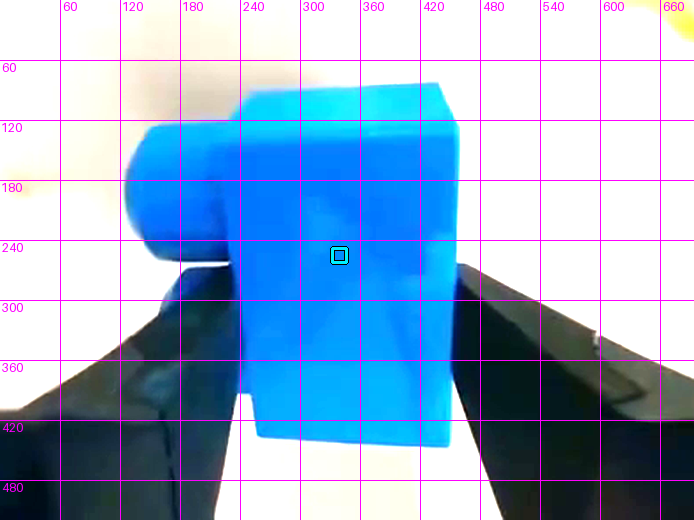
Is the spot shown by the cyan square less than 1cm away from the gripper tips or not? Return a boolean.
false
